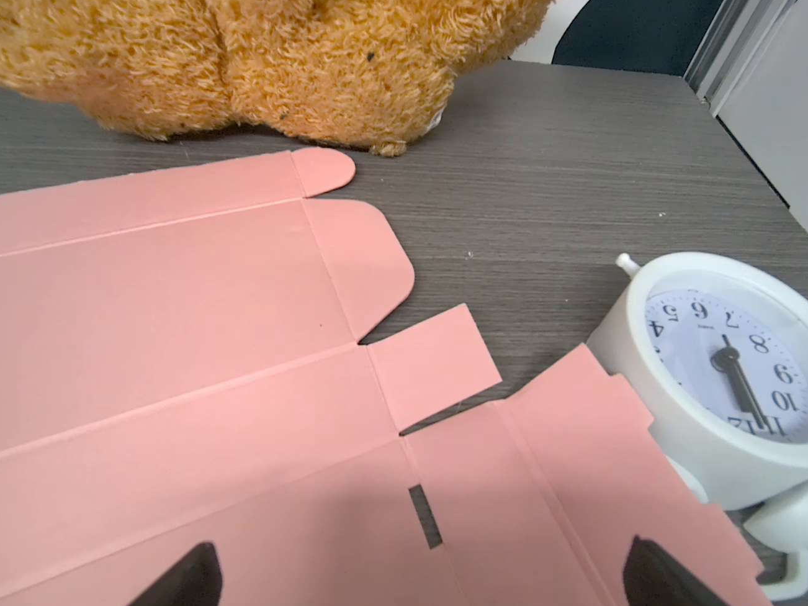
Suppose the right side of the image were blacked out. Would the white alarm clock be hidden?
Yes
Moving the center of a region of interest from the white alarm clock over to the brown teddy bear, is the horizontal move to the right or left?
Left
